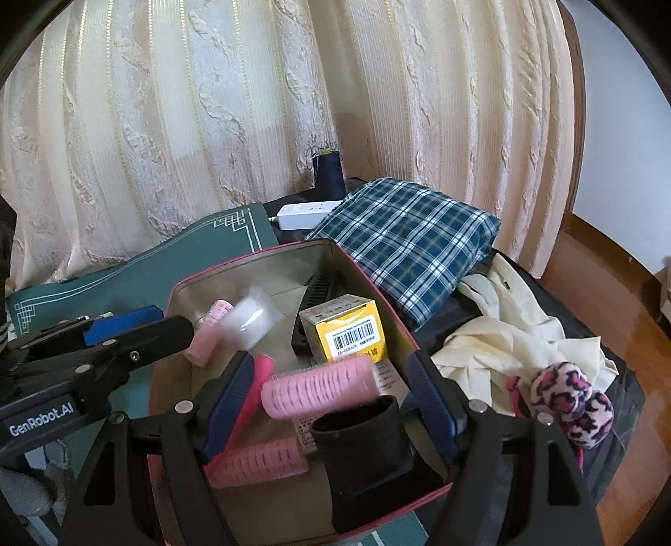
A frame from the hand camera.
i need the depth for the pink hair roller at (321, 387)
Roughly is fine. 14 centimeters
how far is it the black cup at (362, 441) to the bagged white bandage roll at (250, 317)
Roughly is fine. 16 centimeters
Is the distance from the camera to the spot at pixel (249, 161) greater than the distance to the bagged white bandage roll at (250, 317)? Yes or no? yes
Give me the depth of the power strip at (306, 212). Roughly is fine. 40 centimeters
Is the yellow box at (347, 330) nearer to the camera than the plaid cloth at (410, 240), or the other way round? the yellow box
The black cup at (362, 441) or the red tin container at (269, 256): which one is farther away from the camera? the red tin container
